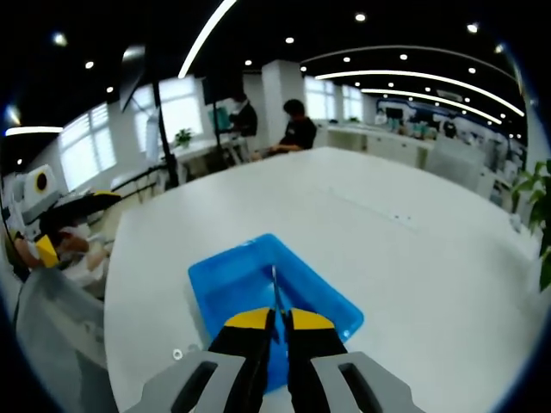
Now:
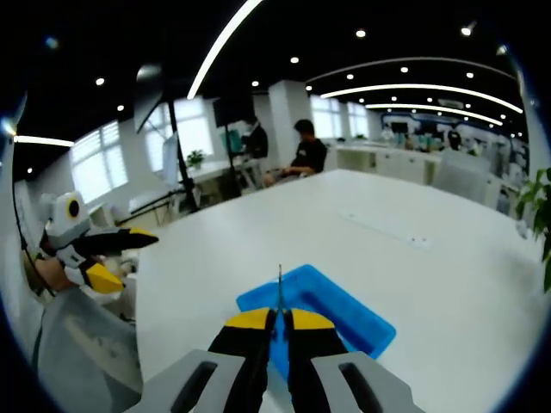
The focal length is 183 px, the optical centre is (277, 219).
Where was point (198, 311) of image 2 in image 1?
[161, 284]
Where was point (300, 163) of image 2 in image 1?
[289, 142]
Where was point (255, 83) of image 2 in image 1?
[248, 62]
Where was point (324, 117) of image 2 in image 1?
[317, 98]
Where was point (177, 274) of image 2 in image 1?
[148, 247]
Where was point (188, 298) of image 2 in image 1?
[154, 271]
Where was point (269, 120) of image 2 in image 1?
[261, 100]
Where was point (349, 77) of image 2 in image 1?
[346, 59]
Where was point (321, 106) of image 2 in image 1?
[315, 87]
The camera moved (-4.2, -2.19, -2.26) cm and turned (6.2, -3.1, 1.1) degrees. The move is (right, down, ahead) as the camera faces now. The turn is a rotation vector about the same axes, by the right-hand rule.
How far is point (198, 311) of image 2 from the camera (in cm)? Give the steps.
Same point in image 1: (161, 284)
Lens distortion: too large to triangulate
Depth ≈ 26.6 cm
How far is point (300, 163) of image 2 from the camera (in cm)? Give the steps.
Same point in image 1: (289, 142)
Lens distortion: too large to triangulate
Depth ≈ 199.8 cm
